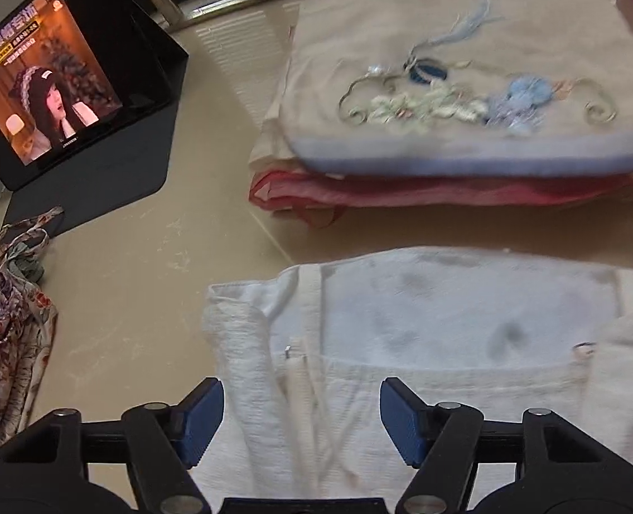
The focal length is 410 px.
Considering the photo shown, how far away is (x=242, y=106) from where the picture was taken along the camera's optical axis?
0.350 m

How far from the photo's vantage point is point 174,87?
0.393 m

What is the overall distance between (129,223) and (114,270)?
4.4cm

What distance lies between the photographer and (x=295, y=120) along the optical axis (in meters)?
0.233

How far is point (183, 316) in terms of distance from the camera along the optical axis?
0.881 ft

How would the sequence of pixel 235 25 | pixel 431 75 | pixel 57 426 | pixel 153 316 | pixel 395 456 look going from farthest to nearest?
pixel 235 25 > pixel 153 316 > pixel 431 75 > pixel 395 456 > pixel 57 426

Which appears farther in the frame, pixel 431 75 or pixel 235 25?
pixel 235 25

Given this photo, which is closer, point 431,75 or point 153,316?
point 431,75

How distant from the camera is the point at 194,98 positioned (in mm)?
382

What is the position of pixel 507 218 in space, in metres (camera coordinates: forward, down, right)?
(0.226, -0.024, 0.112)

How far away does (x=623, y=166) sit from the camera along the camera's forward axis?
16.6 cm

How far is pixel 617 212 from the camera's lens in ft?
0.669

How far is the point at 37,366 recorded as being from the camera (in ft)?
0.952

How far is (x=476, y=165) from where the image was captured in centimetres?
19.9

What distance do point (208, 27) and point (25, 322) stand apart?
1.315 ft

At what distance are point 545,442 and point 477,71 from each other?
22.0 centimetres

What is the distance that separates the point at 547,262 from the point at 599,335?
0.050m

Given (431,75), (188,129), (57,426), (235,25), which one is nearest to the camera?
(57,426)

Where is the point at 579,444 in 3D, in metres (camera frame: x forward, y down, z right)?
(0.069, 0.039, 0.057)

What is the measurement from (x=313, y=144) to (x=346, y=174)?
2.5 cm

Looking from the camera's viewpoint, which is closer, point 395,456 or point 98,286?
point 395,456

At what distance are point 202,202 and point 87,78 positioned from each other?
21.7cm

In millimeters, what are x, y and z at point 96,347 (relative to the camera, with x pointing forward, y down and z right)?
(283, 68, -170)
